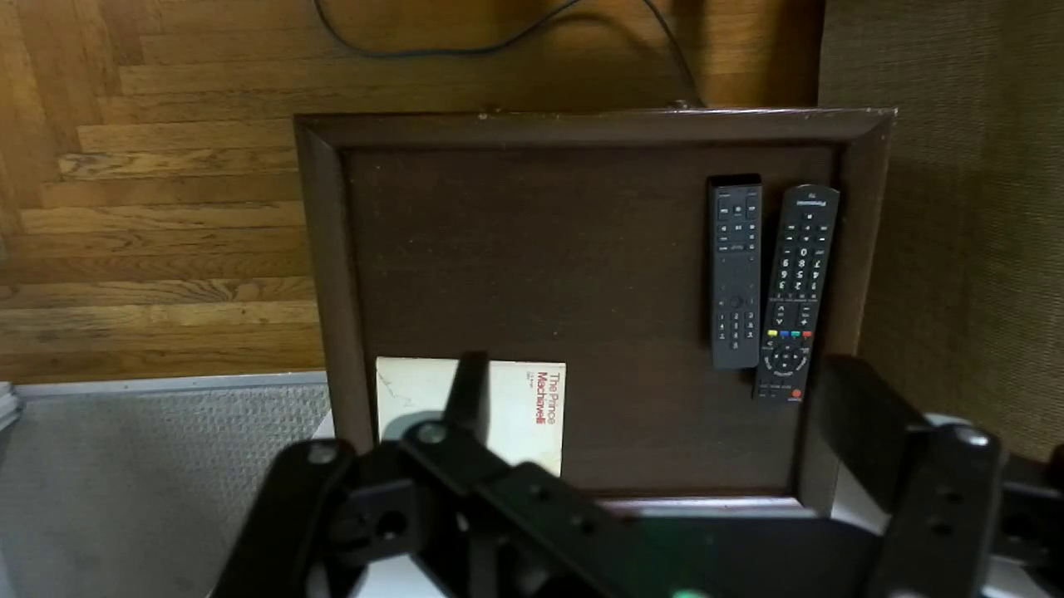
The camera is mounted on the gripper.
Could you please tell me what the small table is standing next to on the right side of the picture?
A brownish woven-fabric surface

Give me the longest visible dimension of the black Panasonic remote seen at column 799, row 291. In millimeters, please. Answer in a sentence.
I make the black Panasonic remote seen at column 799, row 291 about 204 mm.

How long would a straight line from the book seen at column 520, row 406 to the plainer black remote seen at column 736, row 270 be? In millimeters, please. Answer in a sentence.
I get 249 mm.

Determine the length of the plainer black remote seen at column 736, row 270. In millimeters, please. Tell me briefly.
Roughly 181 mm.

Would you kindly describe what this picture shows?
A view from above, past a black gripper, of a dark wooden table holding two black remotes and a pale copy of The Prince by Machiavelli, with a wooden floor behind it.

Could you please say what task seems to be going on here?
Possibly picking up or arranging tabletop items

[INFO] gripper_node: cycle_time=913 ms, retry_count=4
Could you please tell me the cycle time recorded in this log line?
The recorded cycle time is 913 ms.

